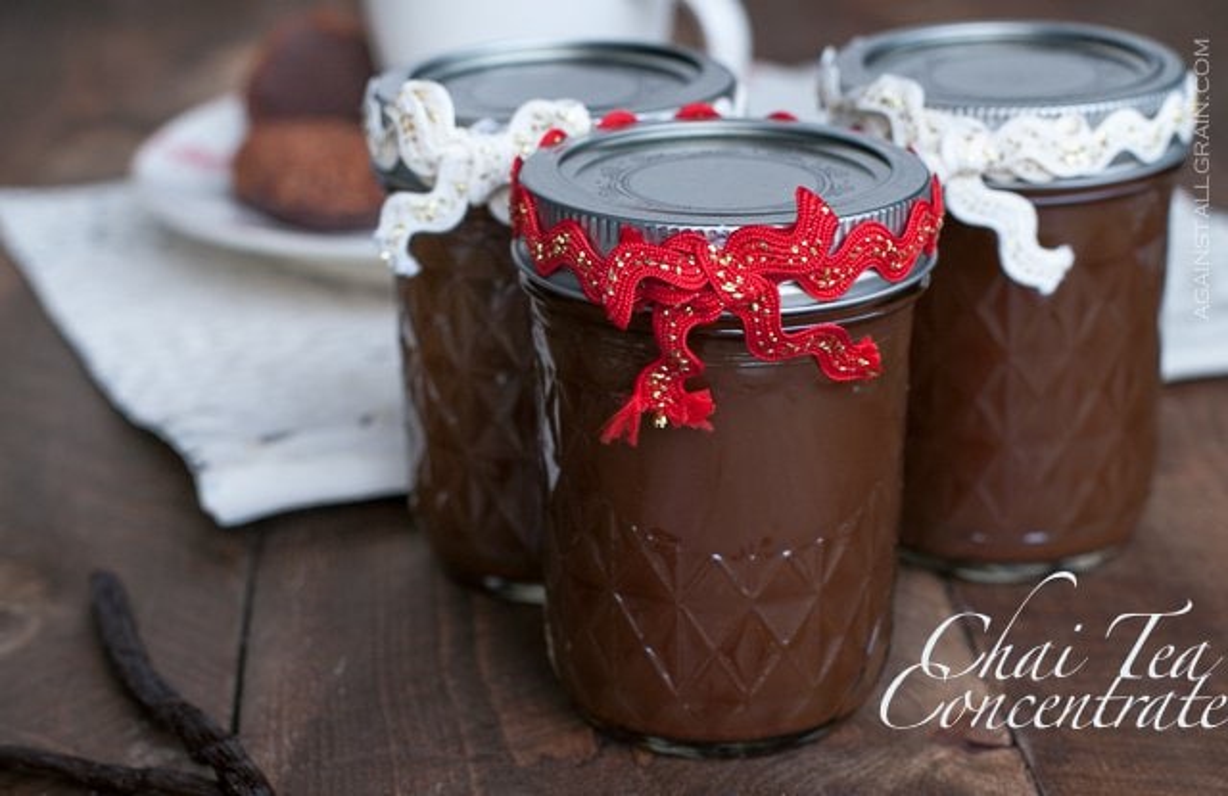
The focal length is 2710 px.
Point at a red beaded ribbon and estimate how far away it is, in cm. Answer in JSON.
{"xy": [726, 288], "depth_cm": 44.6}
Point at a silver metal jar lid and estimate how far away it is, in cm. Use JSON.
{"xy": [722, 185], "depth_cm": 47.5}
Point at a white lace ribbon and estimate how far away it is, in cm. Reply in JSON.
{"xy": [1004, 154], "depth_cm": 50.8}
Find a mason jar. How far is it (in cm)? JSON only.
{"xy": [766, 449], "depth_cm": 46.7}
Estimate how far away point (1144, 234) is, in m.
0.531
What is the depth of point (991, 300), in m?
0.528
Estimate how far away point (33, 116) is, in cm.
89.4
